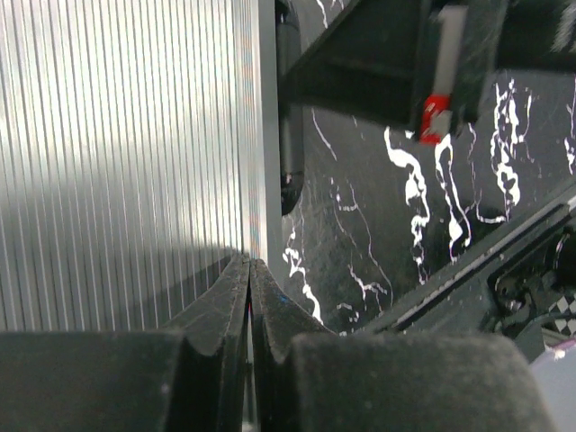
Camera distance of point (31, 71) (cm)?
~11.3 centimetres
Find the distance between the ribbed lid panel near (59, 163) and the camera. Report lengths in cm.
~11.9 centimetres
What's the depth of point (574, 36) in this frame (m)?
~0.130 metres
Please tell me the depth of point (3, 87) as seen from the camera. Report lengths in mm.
~109 millimetres
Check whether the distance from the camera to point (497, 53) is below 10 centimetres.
No
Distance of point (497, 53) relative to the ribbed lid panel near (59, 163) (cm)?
~15.4 centimetres
